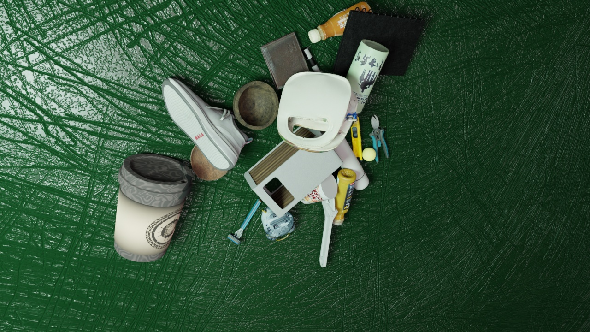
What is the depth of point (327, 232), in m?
1.277
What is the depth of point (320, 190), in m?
1.165
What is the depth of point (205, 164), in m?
1.097
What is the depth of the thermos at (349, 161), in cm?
122.3
